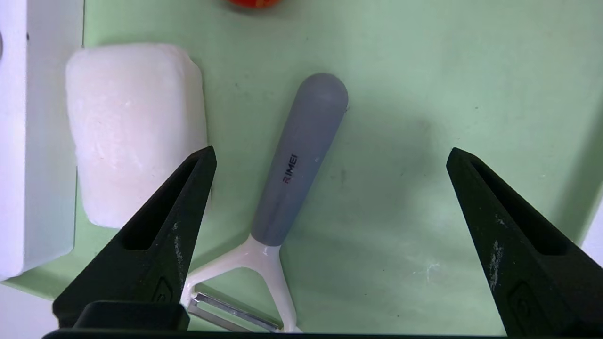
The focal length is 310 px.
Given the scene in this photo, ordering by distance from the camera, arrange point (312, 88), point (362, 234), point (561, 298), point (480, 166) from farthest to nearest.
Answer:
point (362, 234) > point (312, 88) > point (480, 166) > point (561, 298)

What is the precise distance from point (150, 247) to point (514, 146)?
0.163 m

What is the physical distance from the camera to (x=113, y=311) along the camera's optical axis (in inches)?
2.38

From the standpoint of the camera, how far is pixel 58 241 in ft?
0.568

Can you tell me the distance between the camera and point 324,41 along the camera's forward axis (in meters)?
0.155

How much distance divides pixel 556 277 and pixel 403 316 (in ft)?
0.353

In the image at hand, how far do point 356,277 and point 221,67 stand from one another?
0.436ft

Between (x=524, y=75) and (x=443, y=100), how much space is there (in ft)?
0.128

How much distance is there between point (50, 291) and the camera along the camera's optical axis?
18.0cm

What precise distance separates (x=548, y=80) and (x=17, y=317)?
0.329 metres

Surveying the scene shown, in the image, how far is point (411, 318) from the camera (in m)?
0.163

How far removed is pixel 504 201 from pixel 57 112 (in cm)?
20.9

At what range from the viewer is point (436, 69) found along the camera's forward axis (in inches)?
5.93

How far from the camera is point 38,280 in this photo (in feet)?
0.601

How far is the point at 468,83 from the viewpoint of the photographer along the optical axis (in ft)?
0.490

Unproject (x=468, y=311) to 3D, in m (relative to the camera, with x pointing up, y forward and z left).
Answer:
(-0.072, 0.159, -0.086)

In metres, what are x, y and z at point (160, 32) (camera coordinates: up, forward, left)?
(0.076, 0.164, 0.077)

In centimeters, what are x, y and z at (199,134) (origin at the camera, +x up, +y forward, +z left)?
(2.0, 15.9, 5.4)

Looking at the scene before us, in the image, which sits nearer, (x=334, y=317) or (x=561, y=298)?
(x=561, y=298)

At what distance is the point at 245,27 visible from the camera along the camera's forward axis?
15.9 cm

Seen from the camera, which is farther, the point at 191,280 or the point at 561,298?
the point at 191,280

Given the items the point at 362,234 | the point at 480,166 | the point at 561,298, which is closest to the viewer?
the point at 561,298
